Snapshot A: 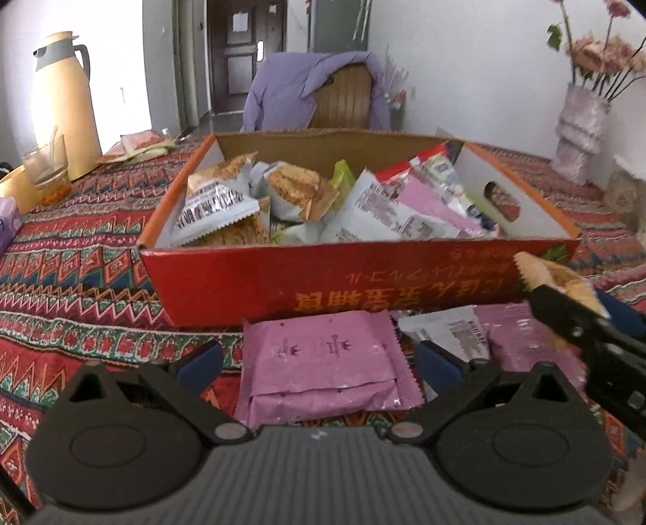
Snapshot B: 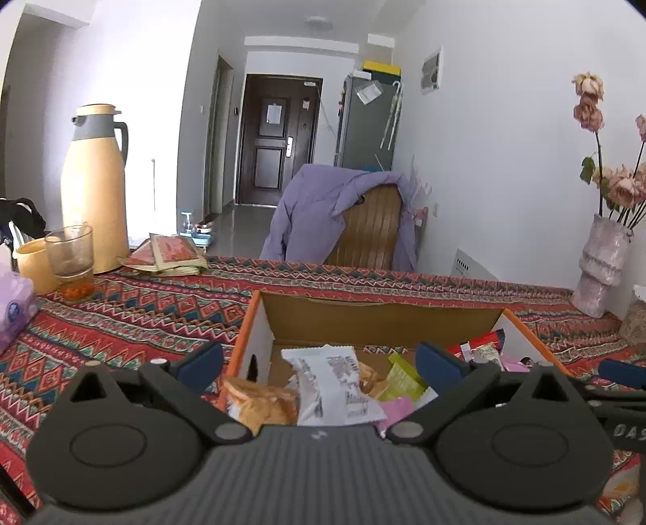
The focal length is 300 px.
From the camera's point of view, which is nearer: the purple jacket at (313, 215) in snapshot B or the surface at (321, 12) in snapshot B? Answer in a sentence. Of the two, the purple jacket at (313, 215) in snapshot B and the surface at (321, 12) in snapshot B, the one nearest the camera is the purple jacket at (313, 215) in snapshot B.
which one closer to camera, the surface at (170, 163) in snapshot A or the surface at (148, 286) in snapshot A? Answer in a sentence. Of the two, the surface at (170, 163) in snapshot A and the surface at (148, 286) in snapshot A, the one nearest the camera is the surface at (148, 286) in snapshot A.
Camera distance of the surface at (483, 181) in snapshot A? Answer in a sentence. Looking through the camera, the surface at (483, 181) in snapshot A is about 31.8cm away.
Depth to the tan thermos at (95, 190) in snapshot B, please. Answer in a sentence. The estimated depth of the tan thermos at (95, 190) in snapshot B from the camera is 40.6cm.
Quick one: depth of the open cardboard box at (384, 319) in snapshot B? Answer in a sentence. The estimated depth of the open cardboard box at (384, 319) in snapshot B from the camera is 35.4cm.
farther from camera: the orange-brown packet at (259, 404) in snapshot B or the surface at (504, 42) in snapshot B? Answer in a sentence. Between the orange-brown packet at (259, 404) in snapshot B and the surface at (504, 42) in snapshot B, the one lying at greater depth is the surface at (504, 42) in snapshot B.
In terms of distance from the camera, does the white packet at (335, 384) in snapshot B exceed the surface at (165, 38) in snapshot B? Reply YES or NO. NO
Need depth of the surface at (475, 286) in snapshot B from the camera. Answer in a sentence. Along the camera's viewing axis, the surface at (475, 286) in snapshot B is 61.5cm out.
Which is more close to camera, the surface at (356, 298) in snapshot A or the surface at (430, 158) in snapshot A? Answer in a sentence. Of the surface at (356, 298) in snapshot A and the surface at (430, 158) in snapshot A, nearest the camera position is the surface at (356, 298) in snapshot A.
